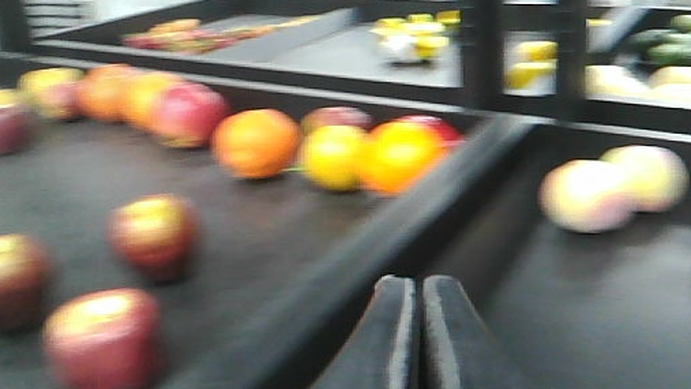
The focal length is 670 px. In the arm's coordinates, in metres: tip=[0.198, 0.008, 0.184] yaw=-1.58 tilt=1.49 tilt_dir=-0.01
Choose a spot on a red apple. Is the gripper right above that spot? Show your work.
Red apple: at (102, 347)
Spot straight below the gripper: below the picture
Error right in the picture ≈ -0.217 m
Error up in the picture ≈ 0.278 m
Picture right, in the arm's axes = (cos(yaw), sin(yaw)) = (cos(-1.58), sin(-1.58)) = (-0.009, -1.000)
Picture up, in the arm's axes = (-sin(yaw), cos(yaw)) = (1.000, -0.009)
Move = error right × picture right + error up × picture up = -0.217 × (-0.009, -1.000) + 0.278 × (1.000, -0.009) = (0.280, 0.214) m
New position = tip + move = (0.198, 0.008) + (0.280, 0.214) = (0.478, 0.222) m
Distance to move = √(0.280² + 0.214²) = 0.352 m
Lined up (within 0.02 m)? 0.352 ≥ 0.02, so no
